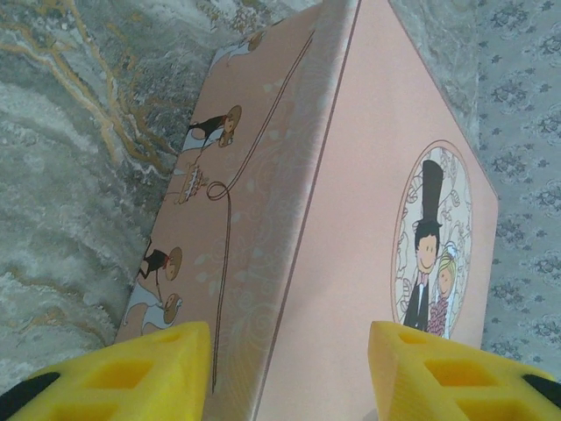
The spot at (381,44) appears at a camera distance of 0.13 meters.
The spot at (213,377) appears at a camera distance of 0.10 meters.
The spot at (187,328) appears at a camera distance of 0.08 meters.
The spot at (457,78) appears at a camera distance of 0.45 meters.
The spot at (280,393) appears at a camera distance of 0.10 meters.
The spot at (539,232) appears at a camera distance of 0.57 meters.
